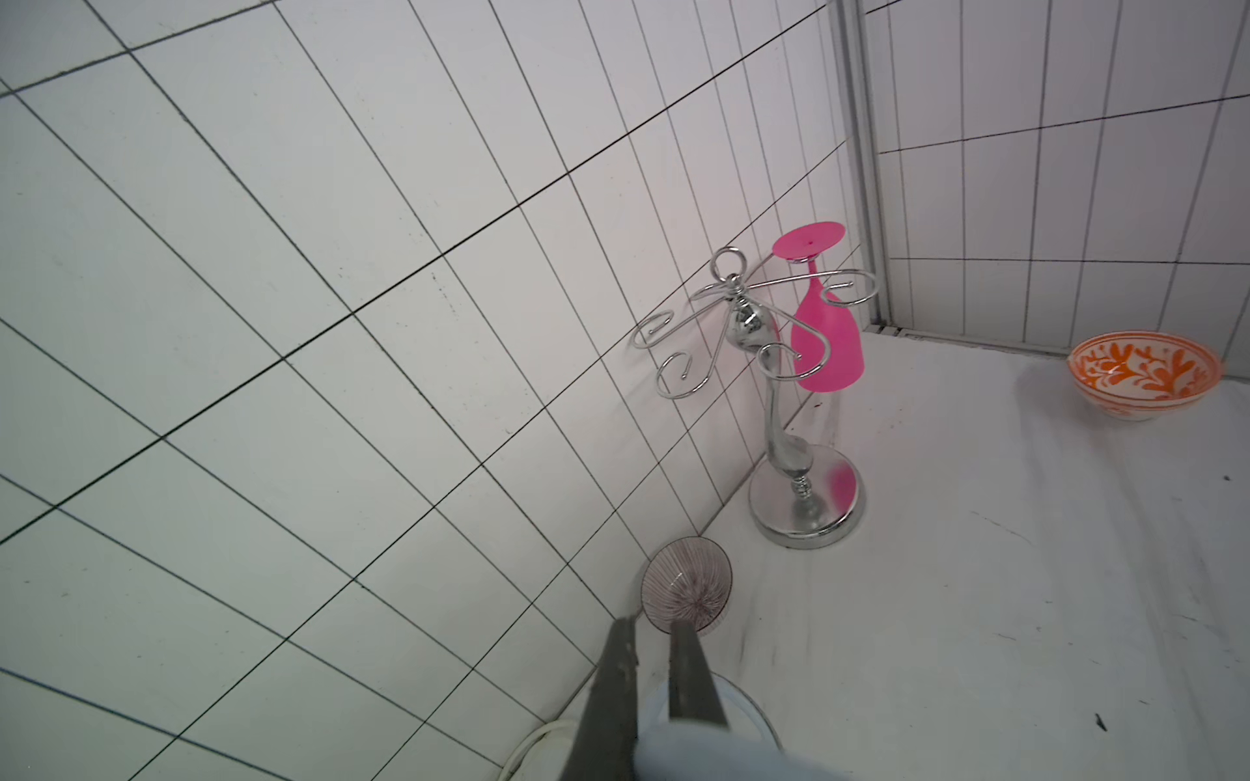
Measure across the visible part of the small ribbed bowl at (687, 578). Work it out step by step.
True size ≈ 10.6 cm
Opposite edges: (642, 584), (730, 586)
Size in the image = sqrt((730 - 642)^2 + (586 - 584)^2) = 88 px
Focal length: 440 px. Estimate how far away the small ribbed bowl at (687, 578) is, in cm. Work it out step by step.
Depth = focal length * true size / size in the image = 440 * 10.6 / 88 = 53.0 cm
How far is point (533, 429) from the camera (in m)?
0.436
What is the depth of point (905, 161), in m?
0.636
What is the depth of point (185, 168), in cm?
25.8
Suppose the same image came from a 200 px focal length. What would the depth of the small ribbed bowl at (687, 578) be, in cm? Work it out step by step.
Depth = focal length * true size / size in the image = 200 * 10.6 / 88 = 24.1 cm
